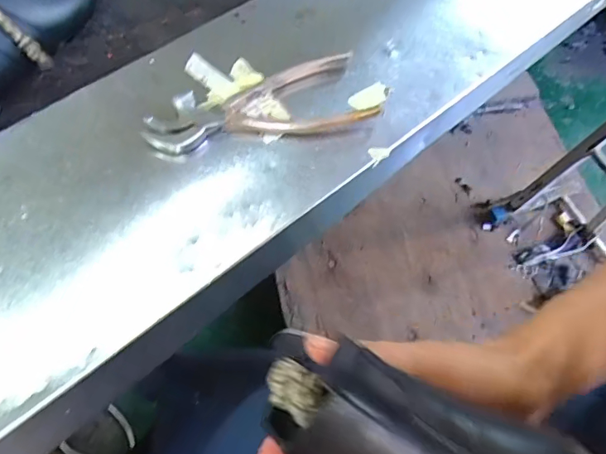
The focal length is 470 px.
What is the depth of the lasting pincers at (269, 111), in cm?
39.8
